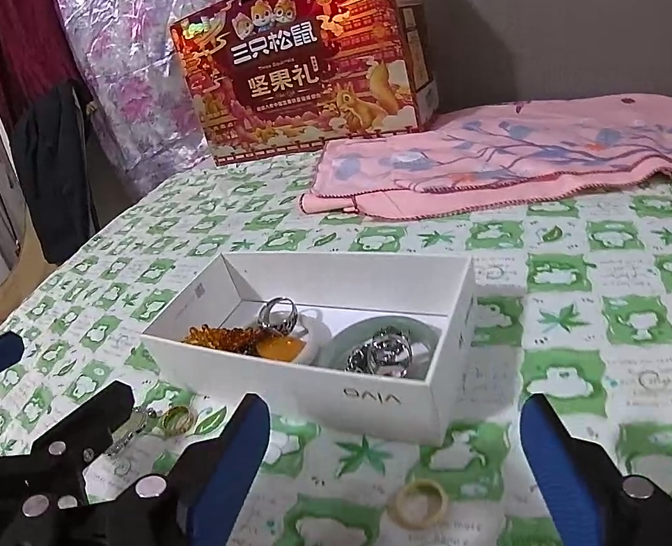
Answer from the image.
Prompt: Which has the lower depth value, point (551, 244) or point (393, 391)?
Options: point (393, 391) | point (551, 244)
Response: point (393, 391)

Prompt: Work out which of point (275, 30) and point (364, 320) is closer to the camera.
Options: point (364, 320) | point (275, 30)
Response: point (364, 320)

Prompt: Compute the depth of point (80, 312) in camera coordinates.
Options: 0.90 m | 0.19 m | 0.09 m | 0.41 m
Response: 0.41 m

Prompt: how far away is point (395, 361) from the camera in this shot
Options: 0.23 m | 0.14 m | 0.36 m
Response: 0.23 m

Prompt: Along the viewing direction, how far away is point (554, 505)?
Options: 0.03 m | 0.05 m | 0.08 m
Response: 0.08 m

